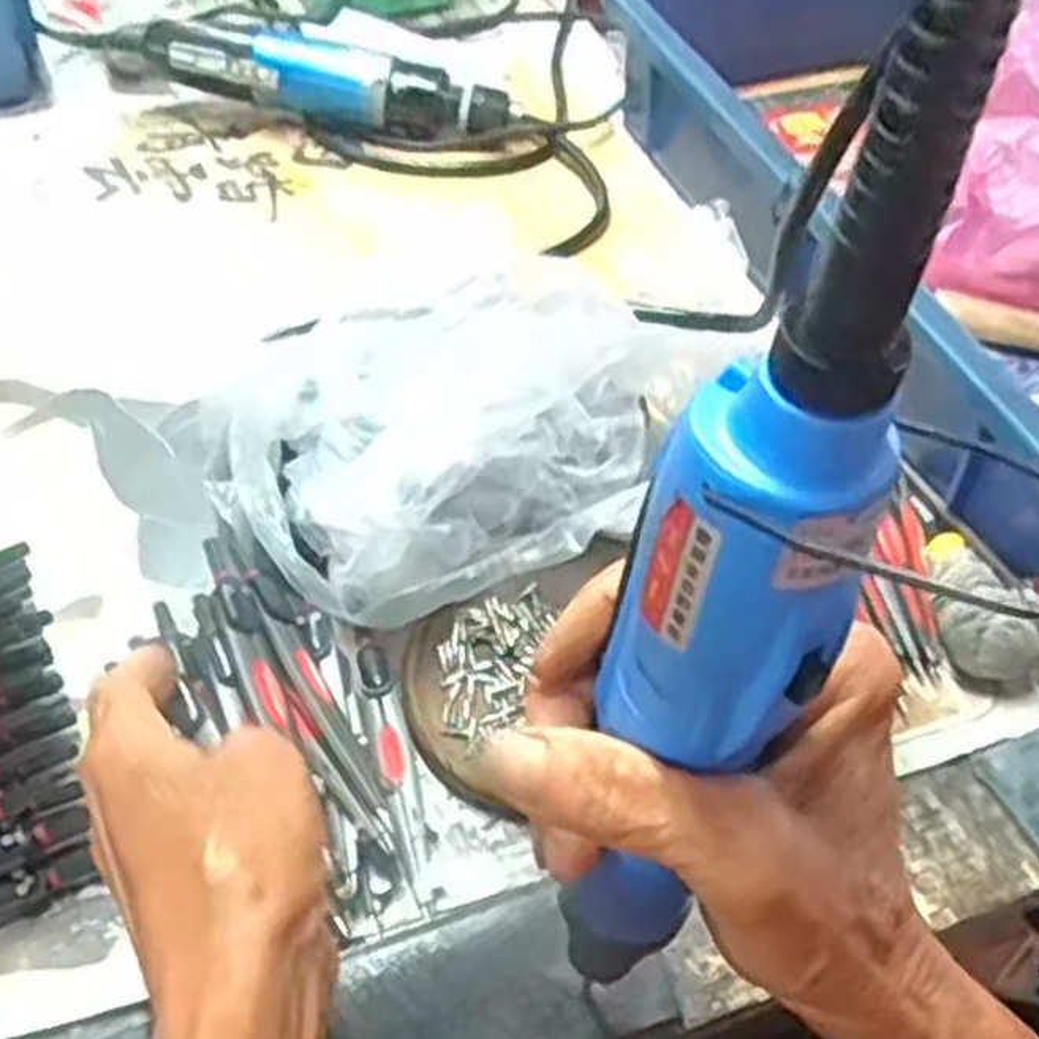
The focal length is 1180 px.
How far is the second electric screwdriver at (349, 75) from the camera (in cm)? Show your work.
Opposite edges: (142, 35), (503, 132)
Actual size parallel to the image plane ≈ 20.9 cm
Apparent size = √((503 - 142)² + (132 - 35)²) = 374 px
Depth = focal length · actual size / apparent size = 1180 · 20.9 / 374 = 65.9 cm
